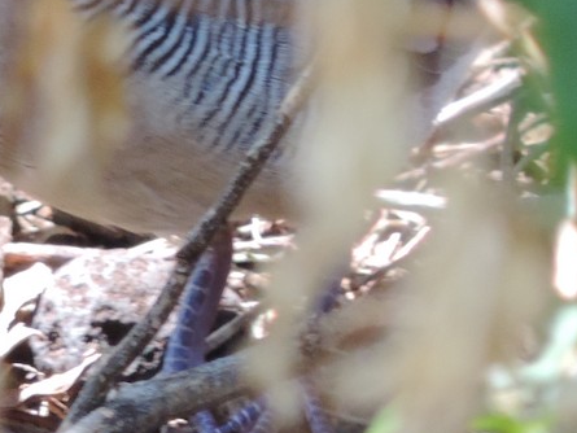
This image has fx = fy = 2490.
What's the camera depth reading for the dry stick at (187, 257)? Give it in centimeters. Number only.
30.6

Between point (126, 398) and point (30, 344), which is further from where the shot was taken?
point (30, 344)

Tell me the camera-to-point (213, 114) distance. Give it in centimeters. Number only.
36.9

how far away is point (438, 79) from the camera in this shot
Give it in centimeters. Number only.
40.1

